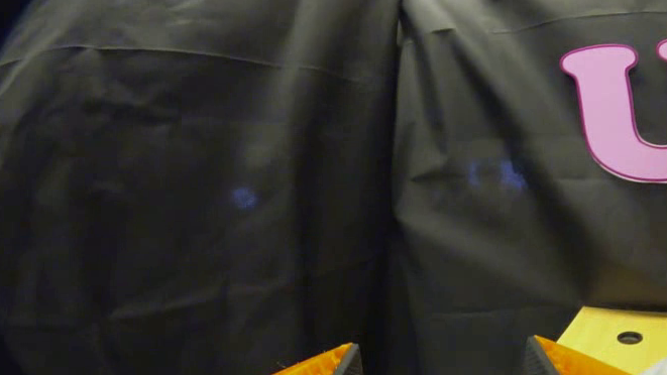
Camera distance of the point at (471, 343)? 62.3 centimetres
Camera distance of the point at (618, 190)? 42.3 centimetres
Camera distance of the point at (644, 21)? 31.8 centimetres
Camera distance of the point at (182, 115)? 38.4 centimetres
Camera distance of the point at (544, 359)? 9.1 centimetres
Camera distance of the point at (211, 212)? 40.7 centimetres
